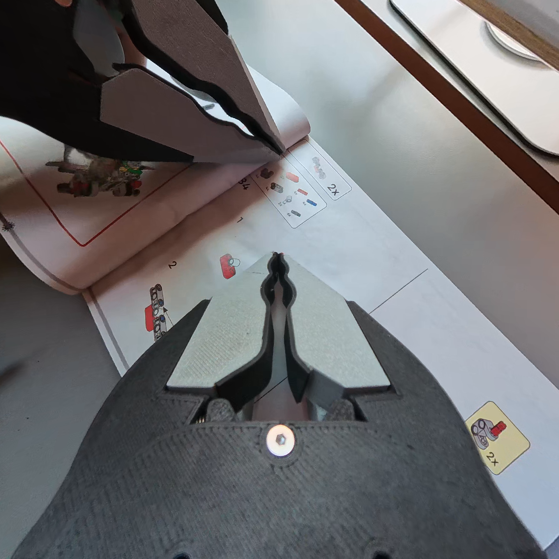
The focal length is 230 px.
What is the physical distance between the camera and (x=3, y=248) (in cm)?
16.1

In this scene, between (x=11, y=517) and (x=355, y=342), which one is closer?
(x=355, y=342)

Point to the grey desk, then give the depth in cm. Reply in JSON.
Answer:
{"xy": [423, 145], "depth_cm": 17.7}

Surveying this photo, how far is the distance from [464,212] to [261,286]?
15.6 centimetres

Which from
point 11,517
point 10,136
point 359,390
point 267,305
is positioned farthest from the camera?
point 10,136

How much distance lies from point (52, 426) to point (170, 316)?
0.09 metres

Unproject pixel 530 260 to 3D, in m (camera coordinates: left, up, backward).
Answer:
(-0.163, 0.012, -0.153)

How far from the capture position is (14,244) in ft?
0.44

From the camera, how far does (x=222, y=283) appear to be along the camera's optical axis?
148 millimetres

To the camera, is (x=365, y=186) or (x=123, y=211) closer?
(x=123, y=211)

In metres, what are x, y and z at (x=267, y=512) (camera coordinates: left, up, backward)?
(0.002, -0.040, -0.040)

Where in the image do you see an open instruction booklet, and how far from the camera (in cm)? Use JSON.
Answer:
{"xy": [332, 257], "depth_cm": 15.1}

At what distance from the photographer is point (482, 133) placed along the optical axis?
7.06 inches

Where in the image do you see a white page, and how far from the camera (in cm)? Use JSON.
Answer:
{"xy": [290, 111], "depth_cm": 16.4}

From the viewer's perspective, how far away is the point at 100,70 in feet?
0.35

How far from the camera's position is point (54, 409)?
0.14 meters

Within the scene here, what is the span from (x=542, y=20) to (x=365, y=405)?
192 millimetres

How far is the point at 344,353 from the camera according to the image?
7.4 cm

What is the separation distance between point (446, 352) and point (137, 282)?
0.19 m

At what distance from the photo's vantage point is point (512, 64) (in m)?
0.19
